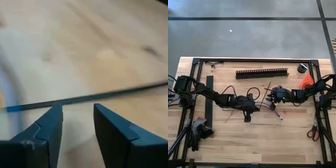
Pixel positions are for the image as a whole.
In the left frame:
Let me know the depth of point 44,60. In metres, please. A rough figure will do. 0.16 m
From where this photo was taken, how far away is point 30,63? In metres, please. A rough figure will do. 0.16 m
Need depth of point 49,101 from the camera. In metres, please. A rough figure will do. 0.13 m
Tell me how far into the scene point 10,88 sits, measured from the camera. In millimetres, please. 142 mm
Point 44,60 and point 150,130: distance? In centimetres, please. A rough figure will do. 11 cm
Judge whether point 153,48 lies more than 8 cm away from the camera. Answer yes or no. yes
